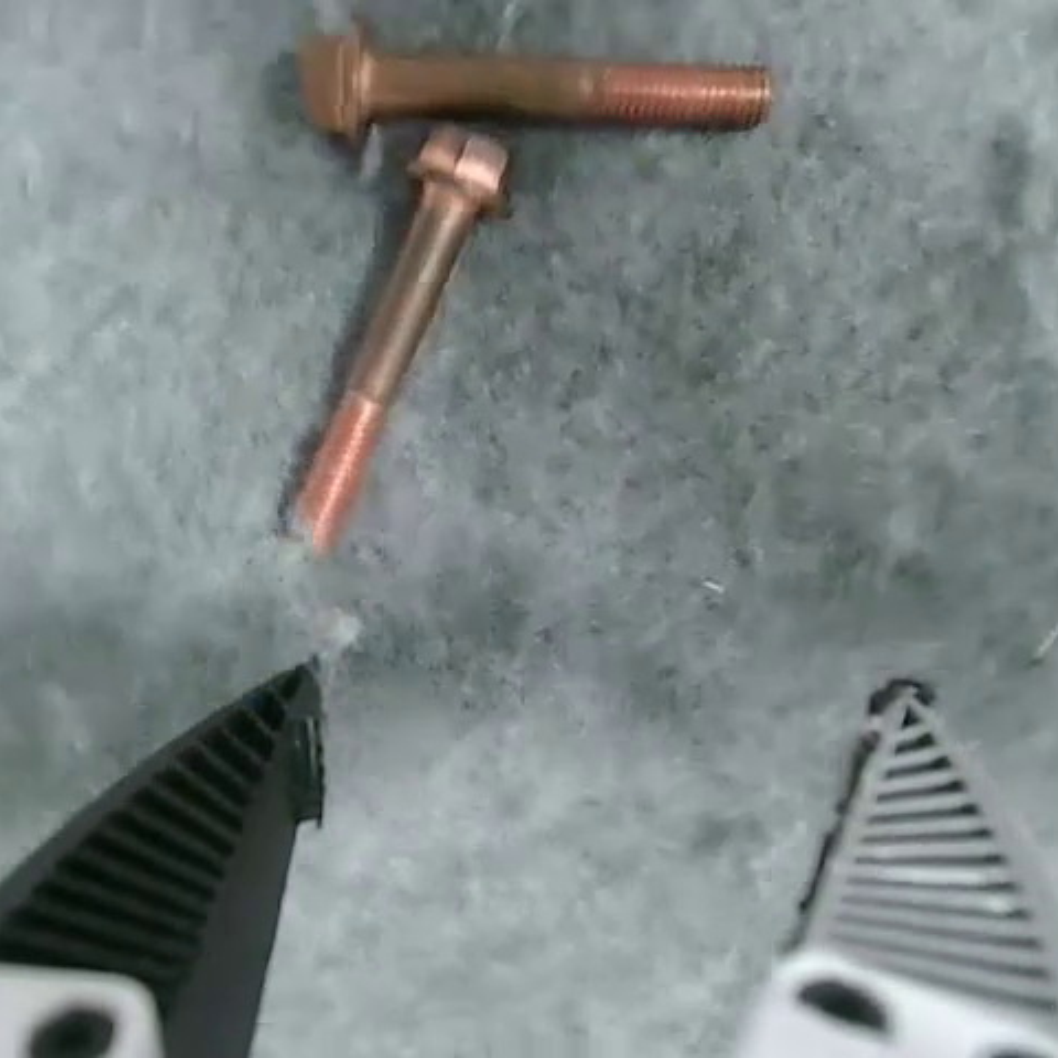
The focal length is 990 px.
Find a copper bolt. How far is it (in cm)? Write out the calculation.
Pixel: (395, 331)
Edge pixels: (323, 552), (471, 134)
Size in pixels = √((471 - 323)² + (552 - 134)²) = 443 px
True size ≈ 7.5 cm
Distance = focal length × true size / size in pixels = 990 × 7.5 / 443 = 16.8 cm
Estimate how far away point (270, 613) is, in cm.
18.8
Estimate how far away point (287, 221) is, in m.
0.179
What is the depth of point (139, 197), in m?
0.184
